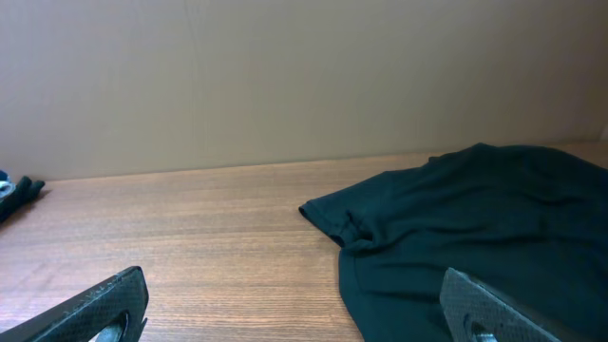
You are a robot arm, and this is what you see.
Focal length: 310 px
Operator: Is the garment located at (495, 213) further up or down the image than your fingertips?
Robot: In the image, the garment located at (495, 213) appears further up.
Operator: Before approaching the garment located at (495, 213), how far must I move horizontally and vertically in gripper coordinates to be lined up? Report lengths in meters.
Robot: To line the gripper up with the garment located at (495, 213) in its own frame, it should move 0.253 meters right and 0.147 meters down.
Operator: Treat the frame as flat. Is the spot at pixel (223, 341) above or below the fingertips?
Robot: In the frame, the spot at pixel (223, 341) is below the fingertips.
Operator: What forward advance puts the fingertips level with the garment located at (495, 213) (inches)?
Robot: For the fingertips to be even with the garment located at (495, 213), the arm must advance 10.7 inches.
